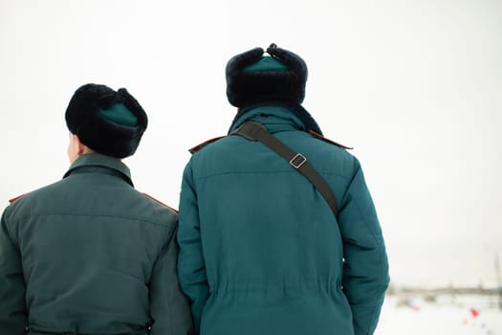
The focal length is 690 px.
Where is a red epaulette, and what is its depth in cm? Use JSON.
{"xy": [329, 140], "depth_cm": 196.9}
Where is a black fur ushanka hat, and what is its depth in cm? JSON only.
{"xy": [106, 120], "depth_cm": 190.1}
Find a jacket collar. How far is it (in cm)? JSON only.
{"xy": [272, 119], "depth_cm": 195.4}
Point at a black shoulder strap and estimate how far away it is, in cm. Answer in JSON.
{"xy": [290, 157], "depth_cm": 187.4}
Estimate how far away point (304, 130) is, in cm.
197.9
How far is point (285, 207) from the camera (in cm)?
183.8
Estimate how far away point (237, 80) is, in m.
1.99
